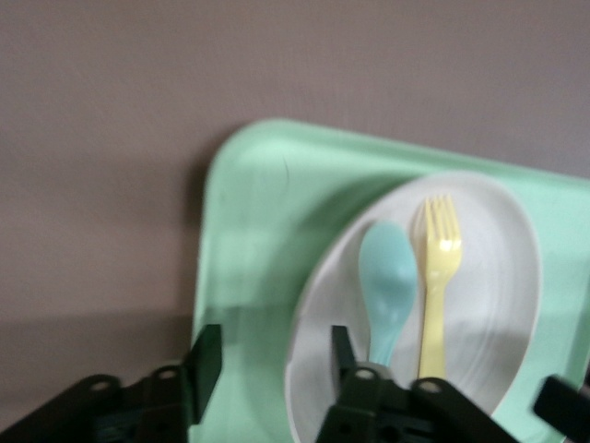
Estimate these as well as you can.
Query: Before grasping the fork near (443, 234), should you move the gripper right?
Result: Yes.
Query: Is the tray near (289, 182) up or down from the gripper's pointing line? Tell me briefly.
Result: Move the gripper up.
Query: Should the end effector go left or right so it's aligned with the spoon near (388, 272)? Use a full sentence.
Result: In this image, the spoon near (388, 272) sits on the gripper's right.
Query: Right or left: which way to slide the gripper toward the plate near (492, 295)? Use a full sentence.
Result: The lateral correction needed for the plate near (492, 295) is to the right.
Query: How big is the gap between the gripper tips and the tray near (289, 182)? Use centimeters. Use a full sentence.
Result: The separation between the fingertips and the tray near (289, 182) measures 8.2 centimeters.
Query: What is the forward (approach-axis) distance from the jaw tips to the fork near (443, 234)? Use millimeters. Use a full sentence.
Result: Projected onto the approach axis, the distance from the fingertips to the fork near (443, 234) comes to 35 millimeters.
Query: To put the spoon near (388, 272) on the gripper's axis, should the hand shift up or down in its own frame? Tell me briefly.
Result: The gripper should go up.
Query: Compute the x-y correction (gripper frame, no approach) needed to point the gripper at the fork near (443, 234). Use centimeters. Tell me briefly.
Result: You'd move 9.0 centimeters to the right and 5.4 centimeters up.
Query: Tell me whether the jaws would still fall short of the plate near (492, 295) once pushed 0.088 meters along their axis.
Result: No.
